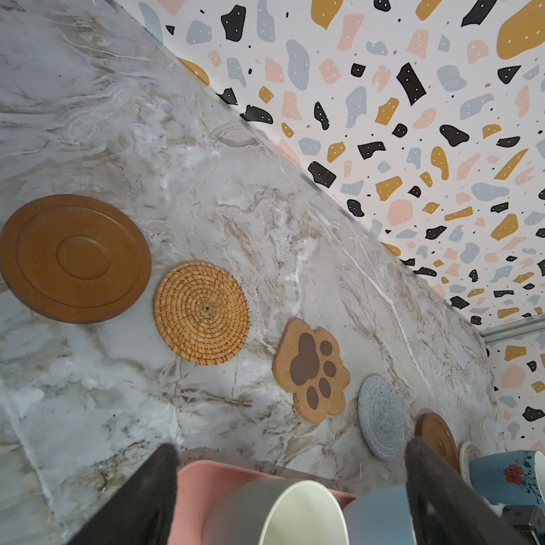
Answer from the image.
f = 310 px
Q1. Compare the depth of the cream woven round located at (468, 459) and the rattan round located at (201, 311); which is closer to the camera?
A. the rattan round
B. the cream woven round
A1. A

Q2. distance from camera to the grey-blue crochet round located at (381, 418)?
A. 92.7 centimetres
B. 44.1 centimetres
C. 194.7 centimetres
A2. B

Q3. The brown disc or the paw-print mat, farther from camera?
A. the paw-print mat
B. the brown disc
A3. A

